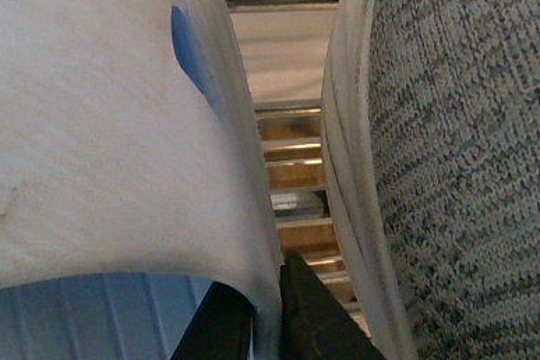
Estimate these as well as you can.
[request] What about the sneaker at (498, 152), within 0.8 in of the jaw tips?
[reply] No.
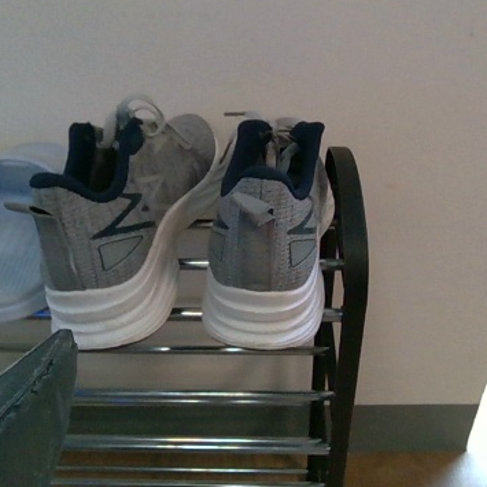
[request] What about the sneakers at (115, 235), within 6.3 in of the jaw tips?
[reply] No.
